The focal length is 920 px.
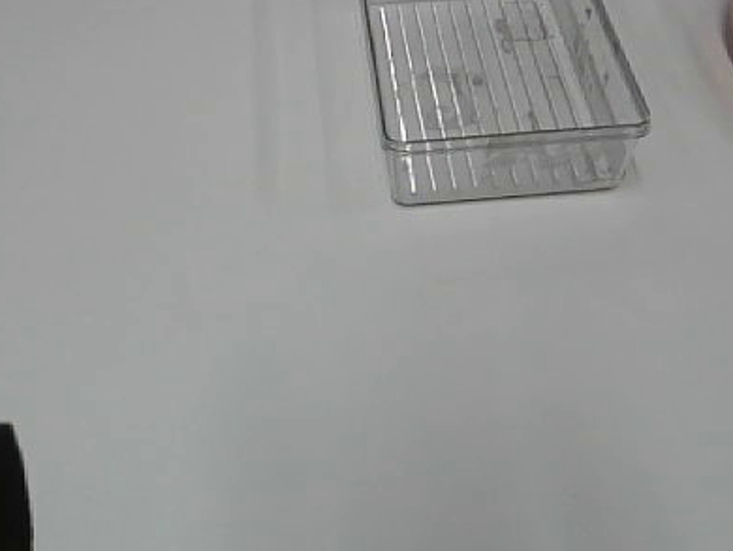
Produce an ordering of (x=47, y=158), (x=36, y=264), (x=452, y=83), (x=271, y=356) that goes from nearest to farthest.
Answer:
(x=271, y=356) < (x=36, y=264) < (x=47, y=158) < (x=452, y=83)

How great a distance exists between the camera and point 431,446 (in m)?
0.39

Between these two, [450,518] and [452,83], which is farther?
[452,83]

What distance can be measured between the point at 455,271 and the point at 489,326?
0.04 m

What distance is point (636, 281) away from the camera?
447 mm

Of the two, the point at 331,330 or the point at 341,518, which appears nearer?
the point at 341,518

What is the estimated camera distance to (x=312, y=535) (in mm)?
370

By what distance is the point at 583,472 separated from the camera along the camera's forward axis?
384 millimetres

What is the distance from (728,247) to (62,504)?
329 mm

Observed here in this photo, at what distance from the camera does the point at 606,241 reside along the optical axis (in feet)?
1.52

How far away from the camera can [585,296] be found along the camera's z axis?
1.449 feet

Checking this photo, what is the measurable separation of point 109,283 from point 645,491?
0.26 meters

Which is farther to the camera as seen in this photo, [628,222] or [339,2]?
[339,2]

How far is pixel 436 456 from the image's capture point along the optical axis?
0.39 meters

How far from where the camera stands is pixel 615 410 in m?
0.40

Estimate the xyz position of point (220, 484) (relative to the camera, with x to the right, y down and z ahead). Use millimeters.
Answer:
(-59, 85, 385)

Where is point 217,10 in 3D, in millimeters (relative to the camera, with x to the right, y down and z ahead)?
(-94, -167, 583)

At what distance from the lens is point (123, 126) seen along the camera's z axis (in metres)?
0.52

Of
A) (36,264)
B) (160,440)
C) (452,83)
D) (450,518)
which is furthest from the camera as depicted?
(452,83)

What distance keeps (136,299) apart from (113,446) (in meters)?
0.08

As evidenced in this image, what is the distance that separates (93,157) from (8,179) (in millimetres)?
44

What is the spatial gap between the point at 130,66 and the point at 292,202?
0.15 metres

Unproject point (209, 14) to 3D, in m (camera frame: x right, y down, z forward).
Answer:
(-0.099, -0.165, 0.582)
